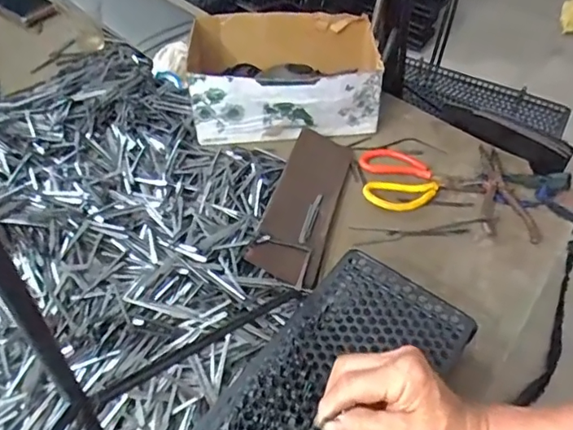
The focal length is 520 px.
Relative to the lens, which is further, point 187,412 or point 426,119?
point 426,119

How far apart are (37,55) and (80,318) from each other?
60.8cm

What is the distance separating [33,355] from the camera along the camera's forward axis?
0.519m

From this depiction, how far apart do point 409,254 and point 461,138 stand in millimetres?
265

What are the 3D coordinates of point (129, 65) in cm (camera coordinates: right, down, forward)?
(-26.7, -25.5, 88.4)

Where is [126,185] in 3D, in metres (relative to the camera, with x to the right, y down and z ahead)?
(-0.217, -0.040, 0.704)

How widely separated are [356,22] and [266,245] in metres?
0.444

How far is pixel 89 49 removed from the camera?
0.953 meters

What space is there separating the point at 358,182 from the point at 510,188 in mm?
213

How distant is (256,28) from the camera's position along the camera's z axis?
34.07 inches

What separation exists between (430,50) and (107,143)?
1.743 meters

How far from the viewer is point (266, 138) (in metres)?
0.794

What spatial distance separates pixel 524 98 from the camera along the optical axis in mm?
1021

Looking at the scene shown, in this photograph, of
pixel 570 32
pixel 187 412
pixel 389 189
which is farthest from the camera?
pixel 570 32

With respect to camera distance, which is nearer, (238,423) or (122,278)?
(238,423)

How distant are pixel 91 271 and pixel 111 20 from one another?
0.656 metres

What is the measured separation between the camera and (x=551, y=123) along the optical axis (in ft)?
3.359

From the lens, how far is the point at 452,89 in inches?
42.86

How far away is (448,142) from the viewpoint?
2.607ft

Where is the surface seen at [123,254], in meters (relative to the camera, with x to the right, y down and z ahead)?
(-0.196, 0.047, 0.621)

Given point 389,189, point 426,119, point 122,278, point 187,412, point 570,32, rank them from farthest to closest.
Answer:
point 570,32
point 426,119
point 389,189
point 122,278
point 187,412

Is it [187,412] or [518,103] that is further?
[518,103]

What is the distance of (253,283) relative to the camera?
58.8cm
